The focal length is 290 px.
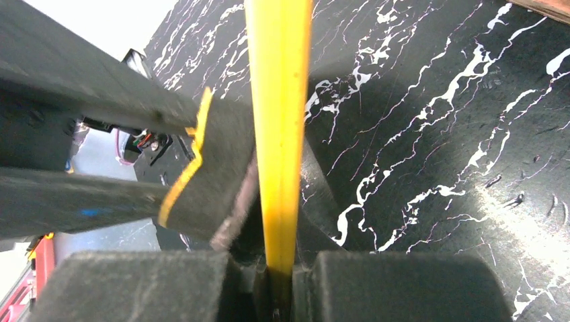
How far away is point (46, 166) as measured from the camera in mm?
106

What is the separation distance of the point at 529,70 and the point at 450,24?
93 mm

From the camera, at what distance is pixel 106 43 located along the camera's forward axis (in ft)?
2.433

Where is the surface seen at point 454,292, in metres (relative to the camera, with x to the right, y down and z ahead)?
(0.018, 0.014, 0.031)

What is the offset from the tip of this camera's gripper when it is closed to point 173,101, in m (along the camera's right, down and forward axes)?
(-0.023, -0.035, -0.069)

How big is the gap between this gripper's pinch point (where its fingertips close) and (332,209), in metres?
0.183

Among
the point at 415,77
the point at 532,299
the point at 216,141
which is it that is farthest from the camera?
the point at 415,77

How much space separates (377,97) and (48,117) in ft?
0.980

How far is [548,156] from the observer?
0.227 meters

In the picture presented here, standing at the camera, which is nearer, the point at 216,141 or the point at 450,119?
the point at 216,141

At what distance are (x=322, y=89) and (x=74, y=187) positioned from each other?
1.113 ft

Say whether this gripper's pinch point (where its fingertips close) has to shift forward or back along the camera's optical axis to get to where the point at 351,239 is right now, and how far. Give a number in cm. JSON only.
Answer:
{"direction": "forward", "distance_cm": 14.8}

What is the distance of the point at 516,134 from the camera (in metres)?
0.243

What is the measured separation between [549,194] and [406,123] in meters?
0.128

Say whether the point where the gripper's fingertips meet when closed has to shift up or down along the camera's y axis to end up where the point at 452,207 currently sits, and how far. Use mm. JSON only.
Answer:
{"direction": "down", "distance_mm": 21}

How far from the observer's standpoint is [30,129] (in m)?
0.098

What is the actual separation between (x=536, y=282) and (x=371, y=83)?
236mm

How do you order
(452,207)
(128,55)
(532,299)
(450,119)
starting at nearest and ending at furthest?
1. (532,299)
2. (452,207)
3. (450,119)
4. (128,55)

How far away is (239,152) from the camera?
0.063m

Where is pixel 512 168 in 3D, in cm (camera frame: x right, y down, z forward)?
(18.7, 0.4, 23.8)

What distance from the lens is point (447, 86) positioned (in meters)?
0.287

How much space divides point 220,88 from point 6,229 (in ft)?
1.536

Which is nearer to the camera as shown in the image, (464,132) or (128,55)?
(464,132)

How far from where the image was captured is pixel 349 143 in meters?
0.332

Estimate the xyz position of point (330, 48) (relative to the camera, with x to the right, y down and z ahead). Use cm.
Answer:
(6.0, -15.5, 39.0)

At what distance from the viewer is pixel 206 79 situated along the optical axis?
540 mm

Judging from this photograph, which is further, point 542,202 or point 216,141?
point 542,202
